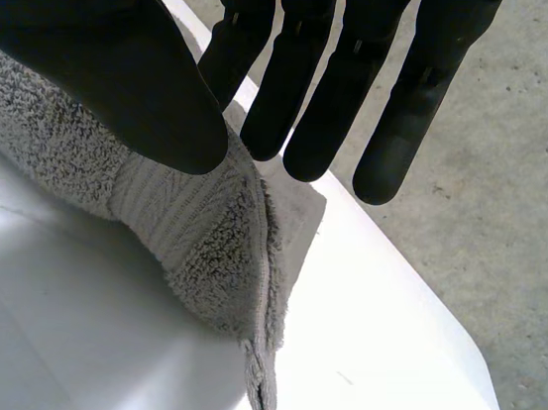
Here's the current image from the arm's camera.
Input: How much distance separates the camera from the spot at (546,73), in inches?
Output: roughly 20.6 in
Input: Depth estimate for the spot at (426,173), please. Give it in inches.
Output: roughly 23.6 in
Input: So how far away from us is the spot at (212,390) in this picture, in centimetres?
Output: roughly 18.6 cm
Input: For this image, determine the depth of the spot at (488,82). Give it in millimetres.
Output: roughly 545 mm
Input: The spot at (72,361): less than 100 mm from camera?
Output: no
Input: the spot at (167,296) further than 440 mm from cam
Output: no
